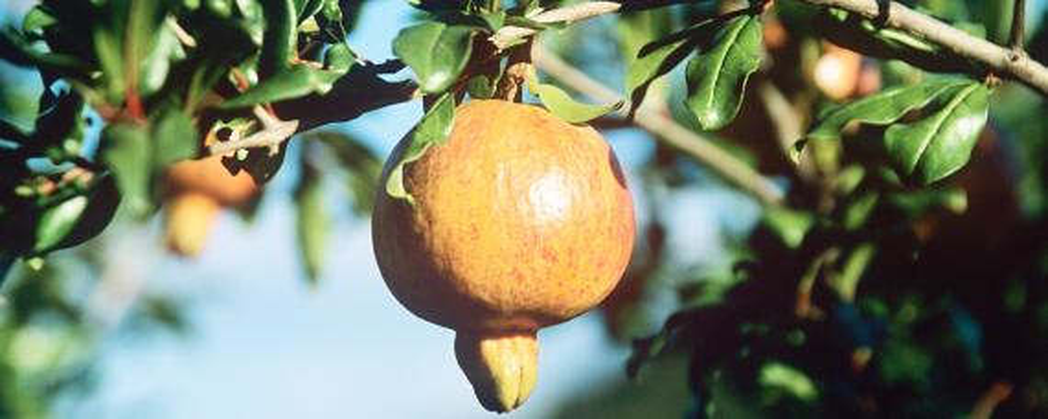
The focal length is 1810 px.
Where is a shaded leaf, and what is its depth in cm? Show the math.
Pixel: (879, 107)
Edges: (795, 147), (966, 79)
Apparent size = √((966 − 795)² + (147 − 79)²) = 184 px
Physical size ≈ 5.9 cm
Distance from the camera = focal length × physical size ÷ apparent size = 1810 × 5.9 ÷ 184 = 58.0 cm
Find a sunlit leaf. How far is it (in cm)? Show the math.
Pixel: (725, 72)
Edges: (699, 125), (749, 15)
Apparent size = √((749 − 699)² + (125 − 15)²) = 121 px
Physical size ≈ 3.6 cm
Distance from the camera = focal length × physical size ÷ apparent size = 1810 × 3.6 ÷ 121 = 53.9 cm
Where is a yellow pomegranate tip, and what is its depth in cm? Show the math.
Pixel: (499, 368)
Edges: (456, 333), (530, 394)
Apparent size = √((530 − 456)² + (394 − 333)²) = 96 px
Physical size ≈ 2.8 cm
Distance from the camera = focal length × physical size ÷ apparent size = 1810 × 2.8 ÷ 96 = 52.8 cm
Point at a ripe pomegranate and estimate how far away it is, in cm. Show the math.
Pixel: (504, 236)
Edges: (478, 397), (545, 111)
Apparent size = √((545 − 478)² + (397 − 111)²) = 294 px
Physical size ≈ 8.3 cm
Distance from the camera = focal length × physical size ÷ apparent size = 1810 × 8.3 ÷ 294 = 51.1 cm
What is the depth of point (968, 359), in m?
0.80
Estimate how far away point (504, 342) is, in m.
0.53
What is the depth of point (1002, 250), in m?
0.85
